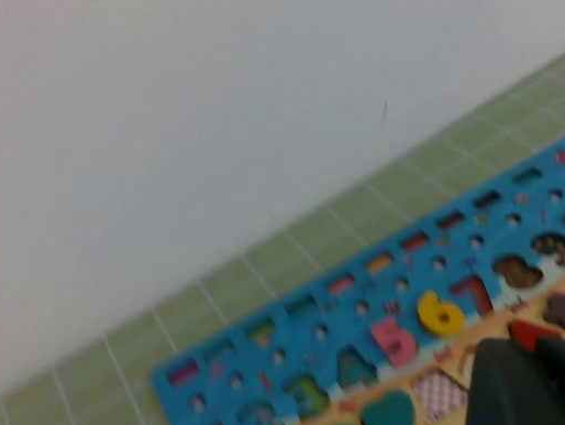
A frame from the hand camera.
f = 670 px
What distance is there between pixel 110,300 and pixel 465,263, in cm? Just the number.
31.5
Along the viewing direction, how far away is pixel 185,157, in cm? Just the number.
57.0
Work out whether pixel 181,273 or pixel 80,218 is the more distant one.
pixel 181,273
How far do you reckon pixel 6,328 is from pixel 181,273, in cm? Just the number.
16.0
